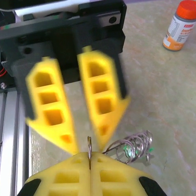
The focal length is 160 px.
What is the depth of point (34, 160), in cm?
27.5
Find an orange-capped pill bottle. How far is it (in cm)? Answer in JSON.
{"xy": [181, 25], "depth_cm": 36.6}
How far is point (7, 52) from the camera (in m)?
0.109
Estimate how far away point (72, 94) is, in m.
0.353
